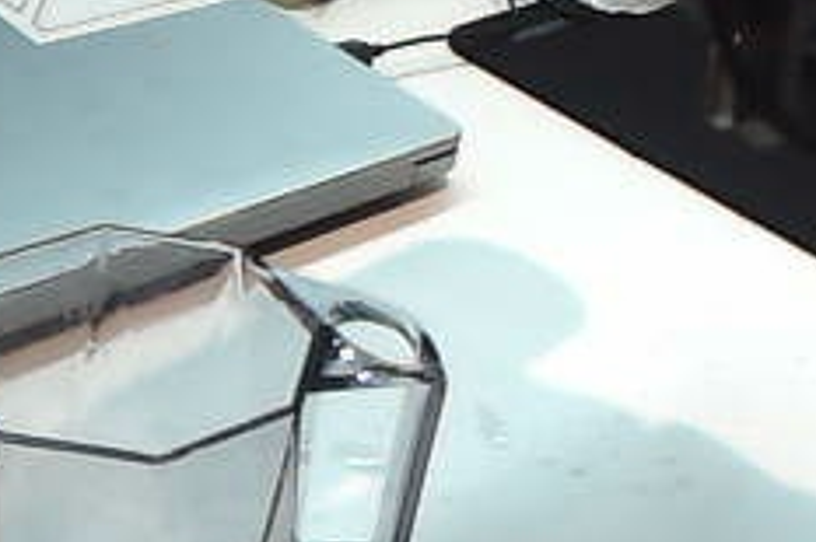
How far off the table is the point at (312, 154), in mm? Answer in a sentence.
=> Relative to the table, the height of the point at (312, 154) is 21mm.
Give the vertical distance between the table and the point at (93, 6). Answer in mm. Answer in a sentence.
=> Measured up from the table, the point at (93, 6) is at 22mm.
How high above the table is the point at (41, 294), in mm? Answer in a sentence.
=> Measured up from the table, the point at (41, 294) is at 93mm.
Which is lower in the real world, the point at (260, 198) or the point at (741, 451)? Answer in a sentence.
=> The one that's lower is the point at (741, 451).
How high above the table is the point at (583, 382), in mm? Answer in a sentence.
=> The point at (583, 382) is 0mm above the table.
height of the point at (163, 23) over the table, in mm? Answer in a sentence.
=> Measured up from the table, the point at (163, 23) is at 22mm.
